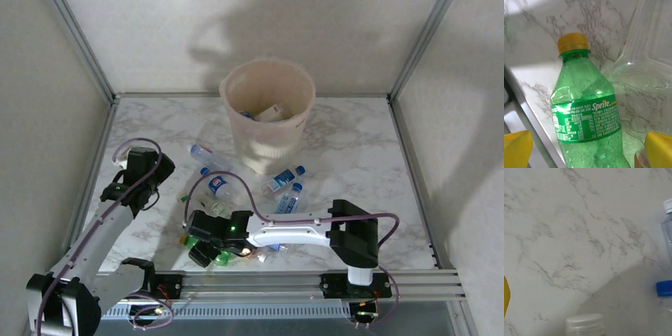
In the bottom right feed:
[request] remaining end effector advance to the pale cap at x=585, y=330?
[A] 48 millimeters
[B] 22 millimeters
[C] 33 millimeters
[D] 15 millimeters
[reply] A
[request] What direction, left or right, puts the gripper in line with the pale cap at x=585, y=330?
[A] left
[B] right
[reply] A
